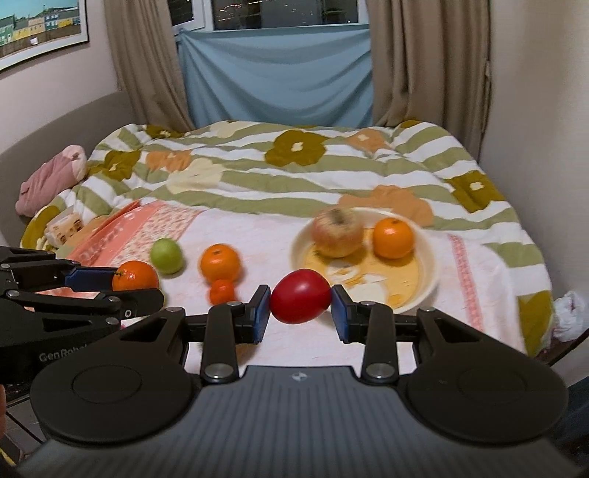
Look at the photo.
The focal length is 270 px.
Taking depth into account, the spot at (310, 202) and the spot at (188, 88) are 129.0 centimetres apart.
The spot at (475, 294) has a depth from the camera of 30.7 centimetres.
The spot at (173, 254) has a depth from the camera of 36.3 centimetres.
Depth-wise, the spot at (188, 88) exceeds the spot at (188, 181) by 52.7 centimetres.
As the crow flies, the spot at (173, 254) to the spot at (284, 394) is 35.8 centimetres.
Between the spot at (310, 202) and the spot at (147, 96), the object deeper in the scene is the spot at (147, 96).
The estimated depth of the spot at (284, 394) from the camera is 5.0 centimetres.
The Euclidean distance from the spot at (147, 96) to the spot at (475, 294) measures 184.5 centimetres.
